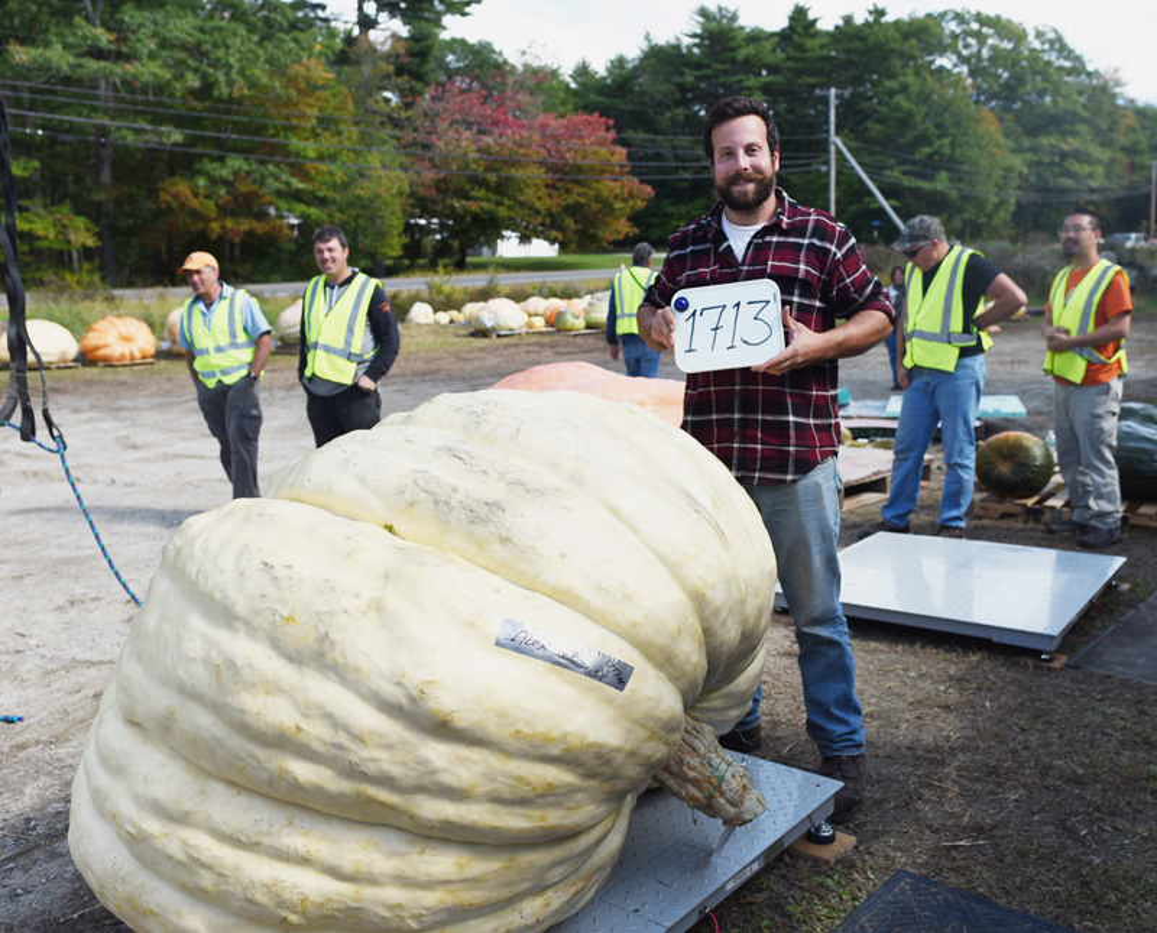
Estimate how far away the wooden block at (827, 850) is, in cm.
267.2
